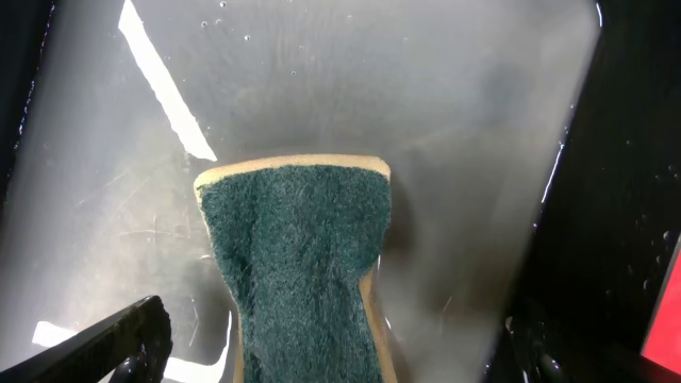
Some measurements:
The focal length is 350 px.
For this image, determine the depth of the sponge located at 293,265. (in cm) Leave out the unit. 8.7
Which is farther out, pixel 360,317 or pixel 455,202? pixel 455,202
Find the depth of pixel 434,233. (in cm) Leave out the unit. 11.8
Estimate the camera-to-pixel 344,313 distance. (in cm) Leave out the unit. 9.0
